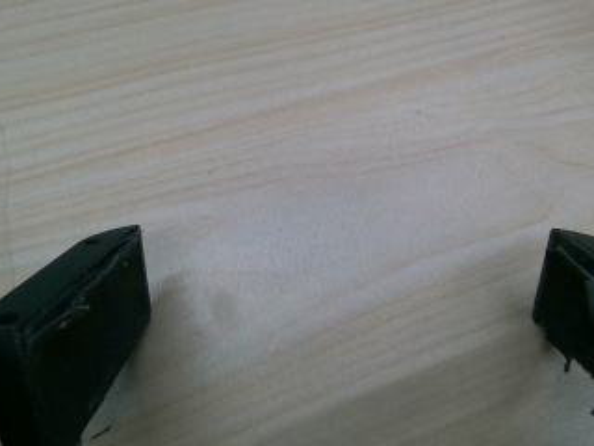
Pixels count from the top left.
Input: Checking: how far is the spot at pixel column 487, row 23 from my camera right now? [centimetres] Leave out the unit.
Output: 14.1
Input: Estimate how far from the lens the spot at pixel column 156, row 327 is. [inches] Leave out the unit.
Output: 3.8
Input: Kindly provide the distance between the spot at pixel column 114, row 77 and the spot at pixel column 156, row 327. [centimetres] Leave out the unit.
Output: 8.5
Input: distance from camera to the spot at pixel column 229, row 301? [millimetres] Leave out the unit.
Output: 100
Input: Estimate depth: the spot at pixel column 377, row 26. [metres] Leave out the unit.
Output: 0.141
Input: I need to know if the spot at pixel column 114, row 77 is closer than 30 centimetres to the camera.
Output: yes
